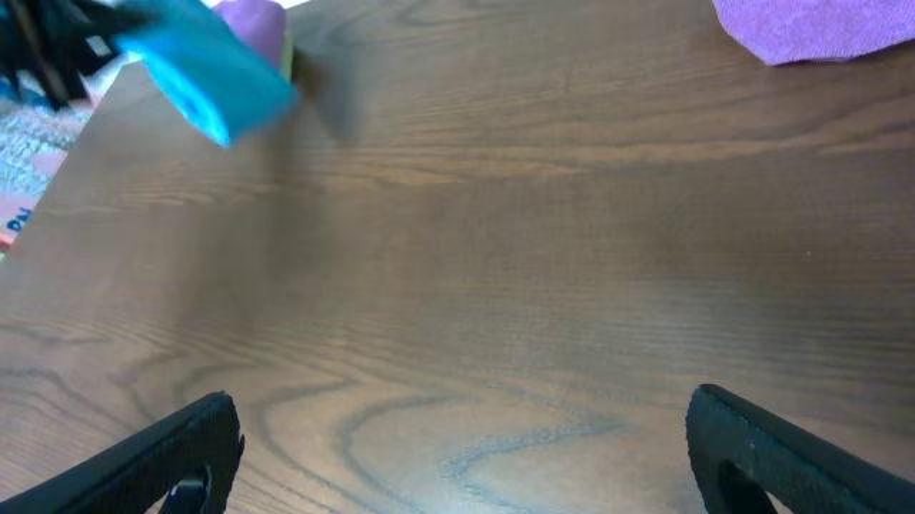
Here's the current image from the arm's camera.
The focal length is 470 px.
Current distance from fingertips to the blue cloth near (223,86), in centimetres?
Answer:
40.5 cm
what sideways move puts the gripper in line with the purple cloth near (792,30), in centimetres?
Answer:
22.1 cm to the right
how about the purple cloth near (792,30), up or down from the gripper axis in the gripper cam?
Answer:
up
